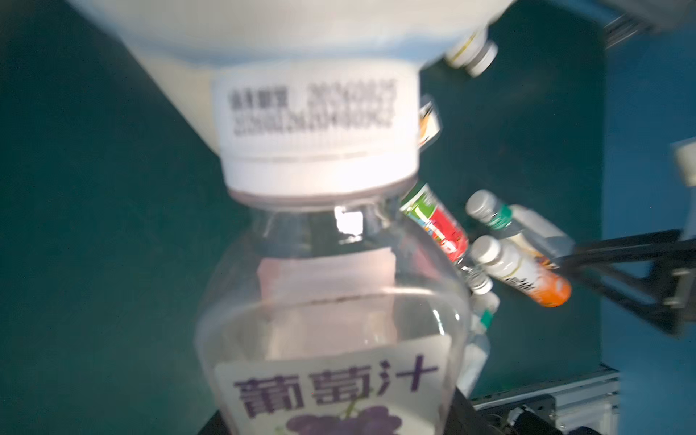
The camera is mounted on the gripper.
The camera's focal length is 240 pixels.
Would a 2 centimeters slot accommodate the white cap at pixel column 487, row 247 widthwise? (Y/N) N
